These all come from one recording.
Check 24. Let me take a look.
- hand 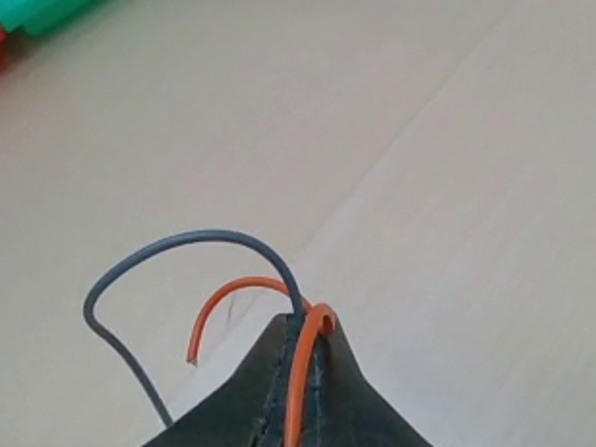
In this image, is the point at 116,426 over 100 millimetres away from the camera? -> Yes
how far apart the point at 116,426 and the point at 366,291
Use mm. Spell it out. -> One hundred one millimetres
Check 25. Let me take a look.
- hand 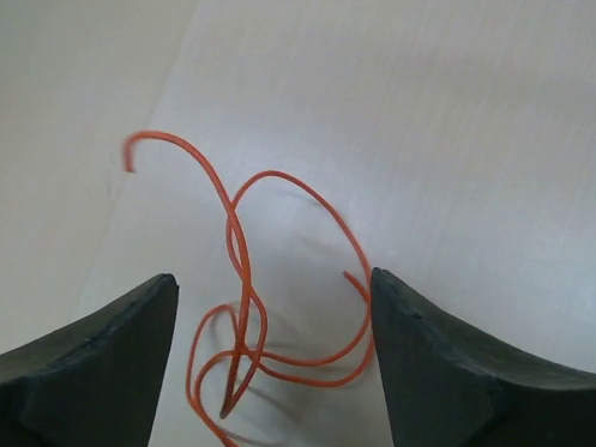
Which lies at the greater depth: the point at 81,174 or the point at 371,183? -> The point at 81,174
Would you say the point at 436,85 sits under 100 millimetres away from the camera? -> No
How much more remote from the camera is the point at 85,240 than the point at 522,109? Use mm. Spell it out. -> Forty-seven millimetres
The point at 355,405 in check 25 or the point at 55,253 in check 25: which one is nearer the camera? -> The point at 355,405 in check 25
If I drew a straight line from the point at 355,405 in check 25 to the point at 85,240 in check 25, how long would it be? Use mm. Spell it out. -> One hundred forty-one millimetres
